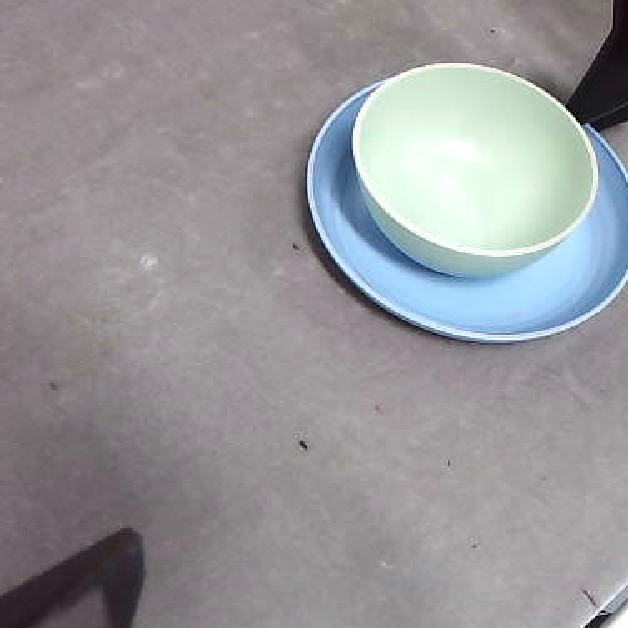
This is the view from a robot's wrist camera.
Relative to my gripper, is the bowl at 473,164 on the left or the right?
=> right
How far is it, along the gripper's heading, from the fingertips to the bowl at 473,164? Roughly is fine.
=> approximately 39 cm
